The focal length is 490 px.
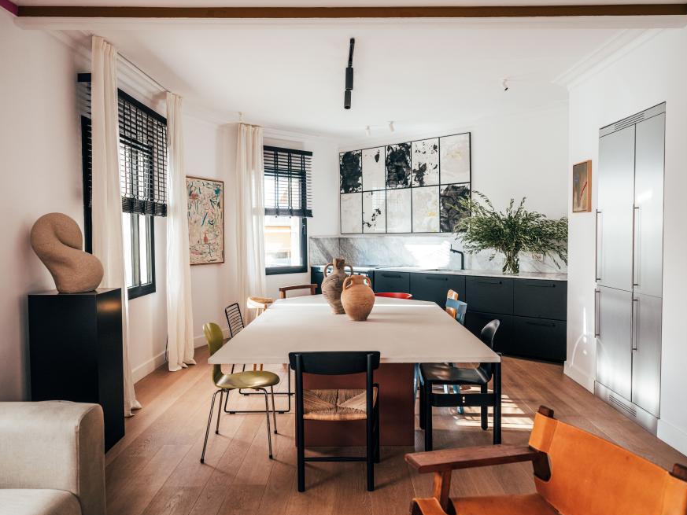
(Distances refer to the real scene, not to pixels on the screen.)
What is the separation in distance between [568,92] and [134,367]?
5127mm

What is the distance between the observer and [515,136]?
20.2 ft

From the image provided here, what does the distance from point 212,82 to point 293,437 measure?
3481 mm

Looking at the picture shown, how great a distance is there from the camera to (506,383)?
15.1 feet

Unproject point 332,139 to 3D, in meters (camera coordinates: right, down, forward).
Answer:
(-0.17, -1.85, 7.73)

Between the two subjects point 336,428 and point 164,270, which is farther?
point 164,270

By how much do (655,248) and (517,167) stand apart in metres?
3.00

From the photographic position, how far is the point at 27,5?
2.95 m

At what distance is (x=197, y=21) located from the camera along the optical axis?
2951 mm

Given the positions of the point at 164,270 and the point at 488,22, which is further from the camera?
the point at 164,270

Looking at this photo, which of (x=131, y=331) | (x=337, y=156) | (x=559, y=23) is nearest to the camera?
(x=559, y=23)

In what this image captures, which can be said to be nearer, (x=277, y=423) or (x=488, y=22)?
(x=488, y=22)

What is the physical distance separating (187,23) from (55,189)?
146 cm

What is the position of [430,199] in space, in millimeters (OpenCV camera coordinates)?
(1244, -828, 7007)

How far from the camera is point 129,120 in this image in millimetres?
4440

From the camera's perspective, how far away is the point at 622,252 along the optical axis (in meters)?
3.77

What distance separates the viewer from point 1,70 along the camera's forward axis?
2868 mm

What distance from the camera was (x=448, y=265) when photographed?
690 centimetres

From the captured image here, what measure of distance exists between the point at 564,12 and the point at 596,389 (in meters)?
3.02

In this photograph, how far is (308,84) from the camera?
16.3ft

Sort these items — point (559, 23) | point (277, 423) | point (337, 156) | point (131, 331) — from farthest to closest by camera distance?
point (337, 156), point (131, 331), point (277, 423), point (559, 23)

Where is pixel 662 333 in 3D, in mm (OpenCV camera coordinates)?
(2151, 514, 3290)

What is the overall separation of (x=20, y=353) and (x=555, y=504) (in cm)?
297
